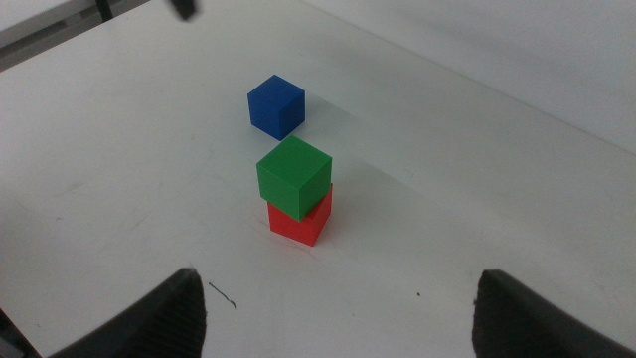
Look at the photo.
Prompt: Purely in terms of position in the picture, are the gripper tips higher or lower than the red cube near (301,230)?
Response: The gripper tips are lower in the picture.

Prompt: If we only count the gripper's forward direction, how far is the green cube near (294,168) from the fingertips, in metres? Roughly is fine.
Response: Approx. 0.29 metres.

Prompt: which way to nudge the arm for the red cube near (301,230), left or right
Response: Pretty sure it's left.

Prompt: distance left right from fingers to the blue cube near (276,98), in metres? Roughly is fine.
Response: Roughly 0.06 metres to the left.

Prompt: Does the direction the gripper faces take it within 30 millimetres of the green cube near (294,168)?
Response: No

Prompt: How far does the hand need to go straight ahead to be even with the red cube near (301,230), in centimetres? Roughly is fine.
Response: Approximately 31 centimetres.

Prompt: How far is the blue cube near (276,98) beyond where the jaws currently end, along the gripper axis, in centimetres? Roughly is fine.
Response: Roughly 43 centimetres.

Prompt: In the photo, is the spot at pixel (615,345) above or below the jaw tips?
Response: In the photo, the spot at pixel (615,345) is below the jaw tips.

